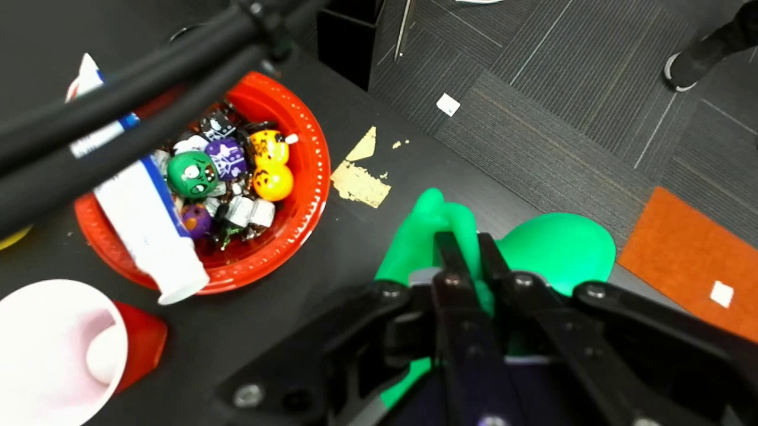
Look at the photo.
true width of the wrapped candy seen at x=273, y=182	30 mm
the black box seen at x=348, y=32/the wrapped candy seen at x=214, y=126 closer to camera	The wrapped candy
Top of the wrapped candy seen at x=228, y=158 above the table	57 mm
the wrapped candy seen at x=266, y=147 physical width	30 mm
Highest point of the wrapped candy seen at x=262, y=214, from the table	29 mm
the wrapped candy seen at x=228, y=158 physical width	21 mm
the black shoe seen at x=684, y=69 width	94 mm
